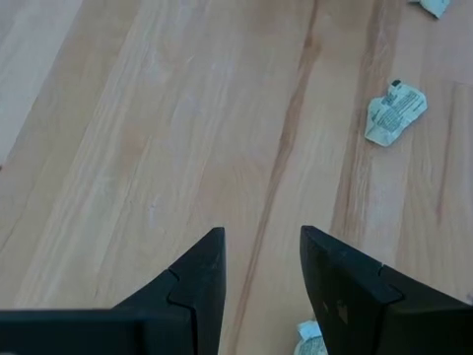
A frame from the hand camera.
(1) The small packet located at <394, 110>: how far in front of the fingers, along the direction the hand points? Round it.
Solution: About 5 inches
